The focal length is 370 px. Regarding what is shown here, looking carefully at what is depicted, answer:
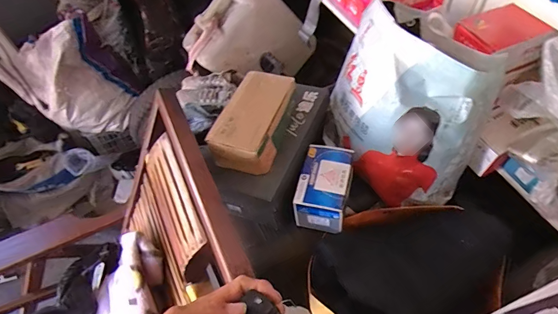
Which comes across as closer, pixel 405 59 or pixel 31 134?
pixel 405 59

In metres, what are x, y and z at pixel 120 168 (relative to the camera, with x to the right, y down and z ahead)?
(-0.556, 0.041, 1.297)

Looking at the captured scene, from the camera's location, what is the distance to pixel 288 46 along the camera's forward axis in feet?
3.992

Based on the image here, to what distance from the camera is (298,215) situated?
25.75 inches

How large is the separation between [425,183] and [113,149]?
1.119 meters

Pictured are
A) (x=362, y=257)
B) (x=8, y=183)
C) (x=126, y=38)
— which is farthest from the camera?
(x=126, y=38)

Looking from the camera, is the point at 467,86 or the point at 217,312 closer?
the point at 217,312

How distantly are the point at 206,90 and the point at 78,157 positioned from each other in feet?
1.680

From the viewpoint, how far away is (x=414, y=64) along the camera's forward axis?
0.567 meters

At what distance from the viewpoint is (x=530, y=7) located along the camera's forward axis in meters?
0.631

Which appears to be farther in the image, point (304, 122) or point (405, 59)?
point (304, 122)

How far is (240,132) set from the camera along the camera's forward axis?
621 millimetres

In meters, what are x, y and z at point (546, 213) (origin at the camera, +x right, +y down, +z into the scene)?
(0.446, 0.095, 0.618)

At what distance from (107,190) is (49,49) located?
491 mm

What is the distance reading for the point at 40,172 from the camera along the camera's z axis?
4.006ft

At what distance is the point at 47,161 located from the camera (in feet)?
3.999

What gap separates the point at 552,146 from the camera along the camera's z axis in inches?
23.01

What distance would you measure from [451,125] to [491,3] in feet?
0.911

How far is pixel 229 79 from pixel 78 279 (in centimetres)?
63.0

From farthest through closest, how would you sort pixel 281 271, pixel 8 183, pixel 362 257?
pixel 8 183 → pixel 281 271 → pixel 362 257

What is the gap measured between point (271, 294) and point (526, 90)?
53.6 cm

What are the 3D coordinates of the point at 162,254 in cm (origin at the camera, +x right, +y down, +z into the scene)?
(-22.2, 18.7, 70.7)

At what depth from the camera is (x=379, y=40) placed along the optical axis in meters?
0.625
